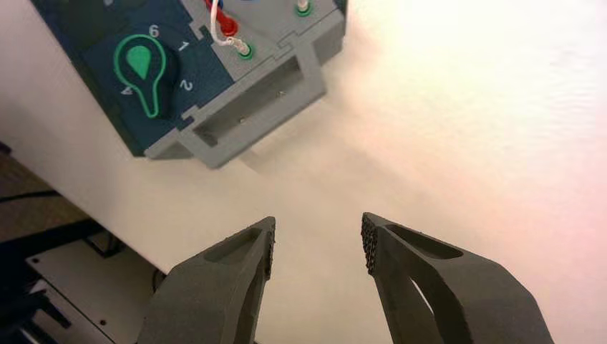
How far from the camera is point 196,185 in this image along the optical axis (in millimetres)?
349

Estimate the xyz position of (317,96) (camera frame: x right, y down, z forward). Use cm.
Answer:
(1.3, -6.1, 24.3)

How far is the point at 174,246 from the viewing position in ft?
1.17

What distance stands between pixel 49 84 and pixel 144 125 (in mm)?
207

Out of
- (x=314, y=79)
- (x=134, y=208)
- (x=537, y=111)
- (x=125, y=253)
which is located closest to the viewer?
(x=314, y=79)

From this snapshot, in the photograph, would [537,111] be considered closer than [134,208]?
Yes

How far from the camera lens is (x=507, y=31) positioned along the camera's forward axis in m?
0.30

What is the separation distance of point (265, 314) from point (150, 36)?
30.6cm

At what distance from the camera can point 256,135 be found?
0.25 metres

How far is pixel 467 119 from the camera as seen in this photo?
1.020 ft

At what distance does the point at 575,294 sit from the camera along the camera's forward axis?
1.012 feet

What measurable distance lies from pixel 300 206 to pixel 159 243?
0.573 feet

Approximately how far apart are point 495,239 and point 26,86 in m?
0.56

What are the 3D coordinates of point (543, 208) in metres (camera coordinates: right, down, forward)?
(0.247, 0.037, 0.307)

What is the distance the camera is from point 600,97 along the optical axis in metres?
0.29

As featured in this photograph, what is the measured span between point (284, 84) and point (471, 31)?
198mm

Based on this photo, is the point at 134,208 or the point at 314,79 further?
the point at 134,208

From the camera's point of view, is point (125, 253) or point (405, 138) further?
point (125, 253)

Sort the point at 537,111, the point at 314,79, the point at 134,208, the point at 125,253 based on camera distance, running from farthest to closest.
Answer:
the point at 125,253
the point at 134,208
the point at 537,111
the point at 314,79

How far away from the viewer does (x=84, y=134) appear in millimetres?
359

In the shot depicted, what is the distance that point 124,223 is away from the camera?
36.2cm

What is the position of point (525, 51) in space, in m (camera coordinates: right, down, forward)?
(0.224, -0.122, 0.300)

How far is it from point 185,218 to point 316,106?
0.648 ft
